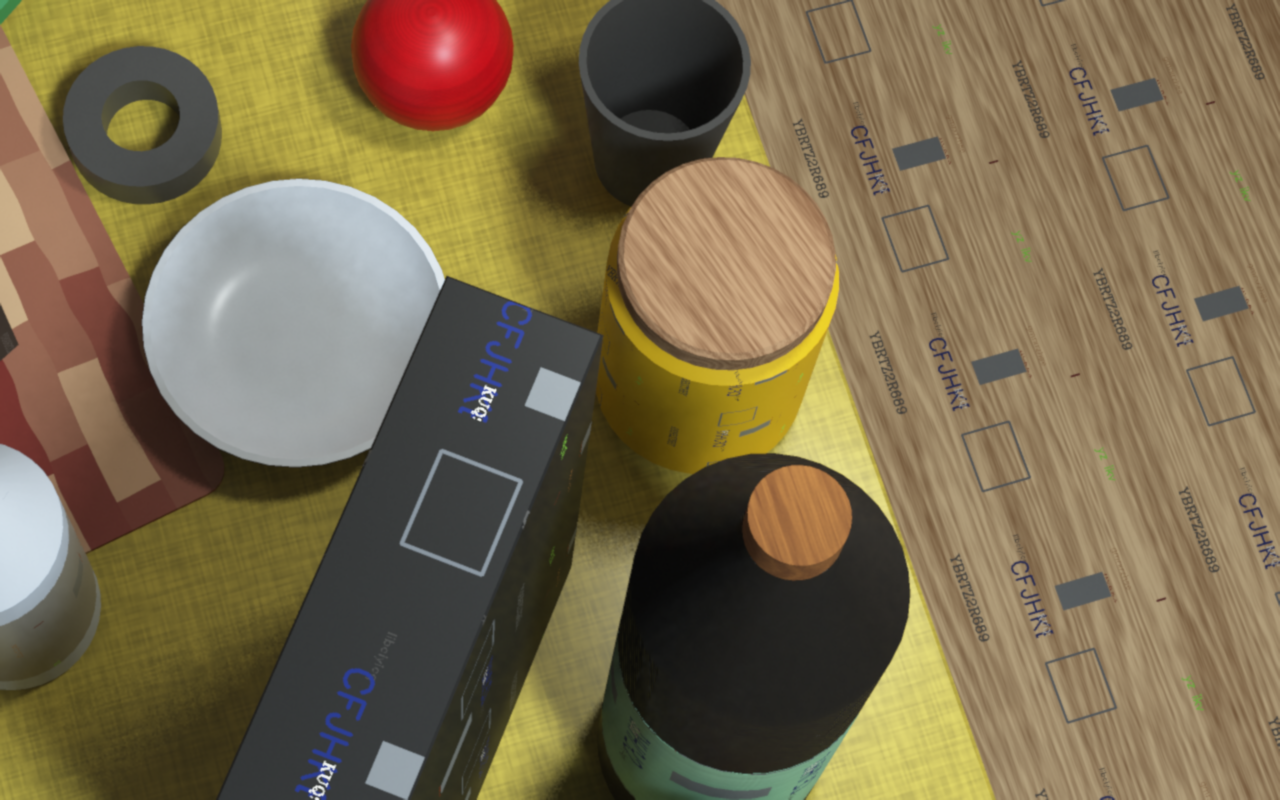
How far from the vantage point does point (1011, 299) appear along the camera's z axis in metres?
2.18

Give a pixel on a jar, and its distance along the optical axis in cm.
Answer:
(714, 312), 100.2 cm

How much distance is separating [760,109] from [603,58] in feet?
3.67

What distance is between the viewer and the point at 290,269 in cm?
113.4

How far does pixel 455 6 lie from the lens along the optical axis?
1112 mm

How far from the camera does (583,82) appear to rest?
3.525 feet

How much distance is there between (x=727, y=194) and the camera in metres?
1.02

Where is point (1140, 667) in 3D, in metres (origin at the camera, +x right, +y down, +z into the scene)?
(0.377, 0.202, 2.089)

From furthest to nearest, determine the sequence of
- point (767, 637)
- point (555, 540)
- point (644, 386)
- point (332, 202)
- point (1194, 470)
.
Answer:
point (1194, 470) → point (332, 202) → point (644, 386) → point (555, 540) → point (767, 637)

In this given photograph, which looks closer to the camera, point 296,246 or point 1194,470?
point 296,246

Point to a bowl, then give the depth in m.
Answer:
(288, 319), 1.127 m

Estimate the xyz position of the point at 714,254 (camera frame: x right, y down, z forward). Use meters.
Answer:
(0.027, -0.053, 1.009)

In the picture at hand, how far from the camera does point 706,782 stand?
95.0 centimetres

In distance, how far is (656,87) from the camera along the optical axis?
3.785 ft

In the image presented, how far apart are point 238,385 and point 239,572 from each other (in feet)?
0.25

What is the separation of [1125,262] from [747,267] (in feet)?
4.06

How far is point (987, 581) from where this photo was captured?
210.3 centimetres

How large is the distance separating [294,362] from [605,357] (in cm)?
13.5

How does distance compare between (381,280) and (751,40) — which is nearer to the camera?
(381,280)
